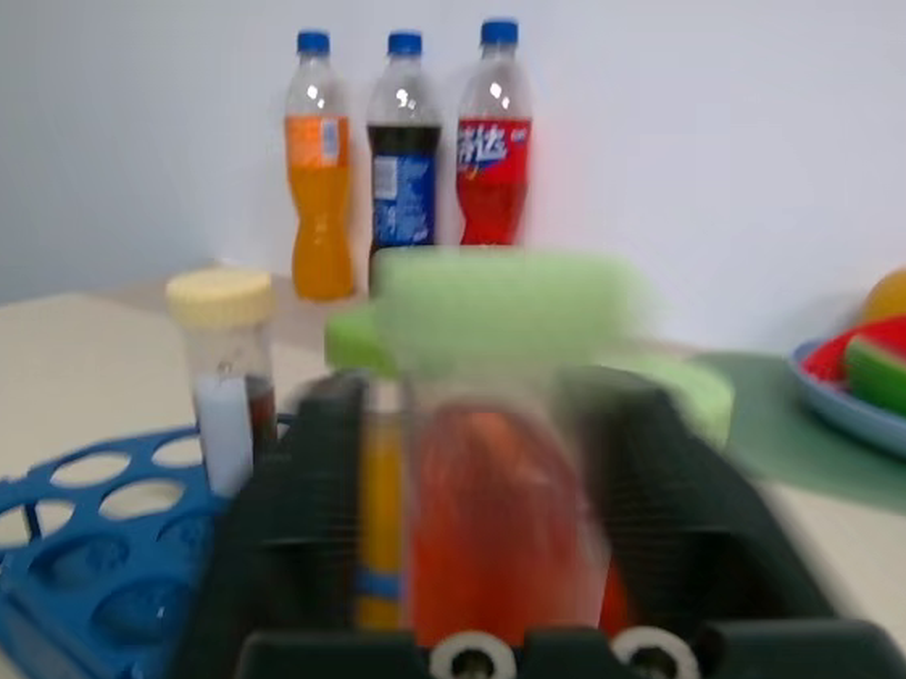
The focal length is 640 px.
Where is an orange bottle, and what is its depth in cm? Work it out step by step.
Location: (315, 105)
Endpoints: (288, 167), (349, 164)
Size in the image = sqrt((349 - 288)**2 + (167 - 164)**2) = 61 px
Physical size ~ 5.8 cm
Depth = focal length * physical size / size in the image = 640 * 5.8 / 61 = 60.9 cm
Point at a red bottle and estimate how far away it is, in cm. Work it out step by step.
Location: (494, 133)
Endpoints: (458, 131), (530, 133)
Size in the image = sqrt((530 - 458)**2 + (133 - 131)**2) = 72 px
Physical size ~ 6.0 cm
Depth = focal length * physical size / size in the image = 640 * 6.0 / 72 = 53.3 cm
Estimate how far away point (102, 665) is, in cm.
14.4
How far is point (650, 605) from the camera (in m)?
0.081
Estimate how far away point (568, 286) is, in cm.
10.2
